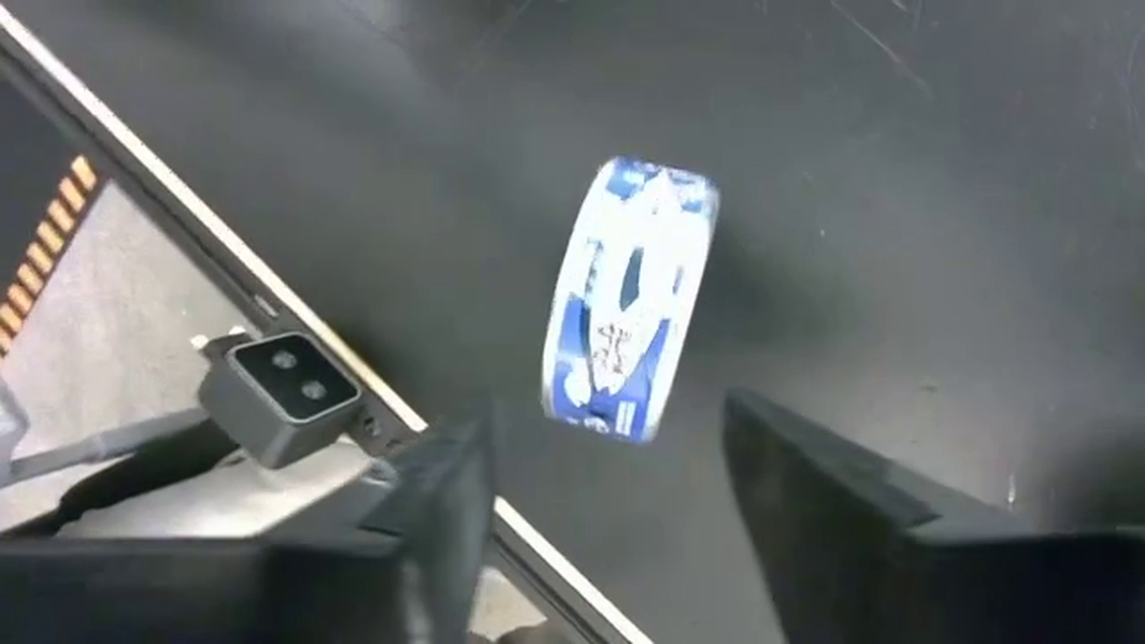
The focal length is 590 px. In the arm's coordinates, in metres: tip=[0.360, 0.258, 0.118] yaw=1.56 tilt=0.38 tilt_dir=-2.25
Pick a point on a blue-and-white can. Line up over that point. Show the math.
Blue-and-white can: at (630, 296)
Going straight down, the gripper lands at: (659, 376)
Error right in the picture ≈ -0.007 m
Error up in the picture ≈ 0.020 m
Picture right, in the arm's axes = (cos(yaw), sin(yaw)) = (cos(1.56), sin(1.56)) = (0.011, 1.000)
Picture up, in the arm's axes = (-sin(yaw), cos(yaw)) = (-1.000, 0.011)
Move = error right × picture right + error up × picture up = -0.007 × (0.011, 1.000) + 0.020 × (-1.000, 0.011) = (-0.020, -0.007) m
Target = tip + move = (0.360, 0.258) + (-0.020, -0.007) = (0.340, 0.251) m
Length of the move = √((-0.020)² + (-0.007)²) = 0.021 m
Already lined up (within 0.02 m)? 0.021 ≥ 0.02, so no
